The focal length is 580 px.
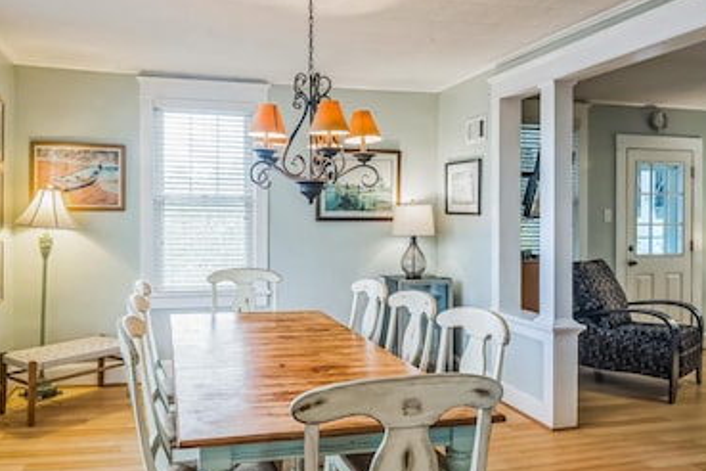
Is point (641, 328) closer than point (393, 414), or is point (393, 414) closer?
point (393, 414)

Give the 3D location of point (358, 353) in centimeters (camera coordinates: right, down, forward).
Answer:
(2, 52, 260)

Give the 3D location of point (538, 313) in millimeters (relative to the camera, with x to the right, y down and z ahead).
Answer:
(1363, 570, 4447)

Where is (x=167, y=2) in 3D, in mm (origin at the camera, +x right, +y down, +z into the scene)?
(-1013, -1265, 3008)

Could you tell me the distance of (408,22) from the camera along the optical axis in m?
3.41

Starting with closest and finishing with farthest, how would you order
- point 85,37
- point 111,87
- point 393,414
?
point 393,414 < point 85,37 < point 111,87

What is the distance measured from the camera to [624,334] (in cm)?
461

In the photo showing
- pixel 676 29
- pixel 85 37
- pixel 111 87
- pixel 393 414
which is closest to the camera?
pixel 393 414

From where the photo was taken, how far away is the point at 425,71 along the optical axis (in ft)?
15.3

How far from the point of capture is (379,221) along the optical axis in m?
5.23

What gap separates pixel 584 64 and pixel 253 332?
2.49 m

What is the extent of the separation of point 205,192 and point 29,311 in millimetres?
1656

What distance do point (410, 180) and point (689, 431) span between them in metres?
2.75

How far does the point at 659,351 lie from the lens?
14.7 feet

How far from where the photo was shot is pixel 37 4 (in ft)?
9.85

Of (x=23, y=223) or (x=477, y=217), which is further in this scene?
(x=477, y=217)

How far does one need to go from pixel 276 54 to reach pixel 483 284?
2.37m

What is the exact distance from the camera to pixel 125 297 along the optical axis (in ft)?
14.8

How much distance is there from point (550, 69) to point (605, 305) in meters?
2.15

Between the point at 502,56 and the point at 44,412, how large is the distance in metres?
4.10

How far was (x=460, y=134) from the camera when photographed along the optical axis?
497 centimetres

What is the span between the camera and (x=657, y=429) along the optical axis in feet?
13.0

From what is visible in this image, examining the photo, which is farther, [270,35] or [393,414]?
[270,35]
